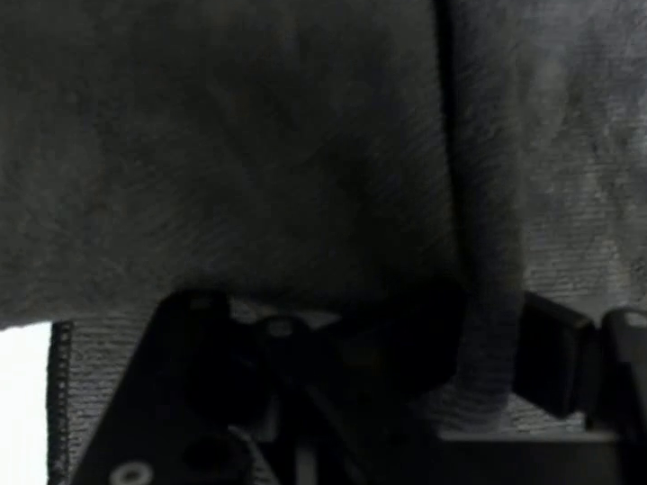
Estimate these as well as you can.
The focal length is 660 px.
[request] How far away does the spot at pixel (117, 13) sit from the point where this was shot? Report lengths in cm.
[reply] 14.3
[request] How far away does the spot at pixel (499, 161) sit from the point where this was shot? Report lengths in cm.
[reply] 14.8
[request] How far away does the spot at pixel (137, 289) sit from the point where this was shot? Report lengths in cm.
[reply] 14.4
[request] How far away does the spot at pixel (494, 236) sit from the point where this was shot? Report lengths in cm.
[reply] 14.6
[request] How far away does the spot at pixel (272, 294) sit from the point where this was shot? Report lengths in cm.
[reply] 14.8
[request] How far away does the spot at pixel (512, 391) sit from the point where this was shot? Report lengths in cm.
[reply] 14.7
